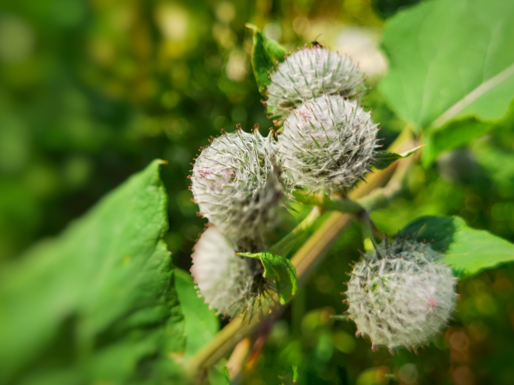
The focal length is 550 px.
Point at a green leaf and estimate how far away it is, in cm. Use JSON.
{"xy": [194, 314], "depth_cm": 14.3}
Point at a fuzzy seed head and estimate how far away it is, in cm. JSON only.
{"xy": [400, 294], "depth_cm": 10.8}
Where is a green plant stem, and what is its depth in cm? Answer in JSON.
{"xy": [299, 261], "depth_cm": 13.1}
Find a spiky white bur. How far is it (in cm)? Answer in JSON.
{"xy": [237, 184], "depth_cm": 11.3}
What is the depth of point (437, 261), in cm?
11.3
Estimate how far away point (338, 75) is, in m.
0.12
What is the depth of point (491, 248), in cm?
11.2
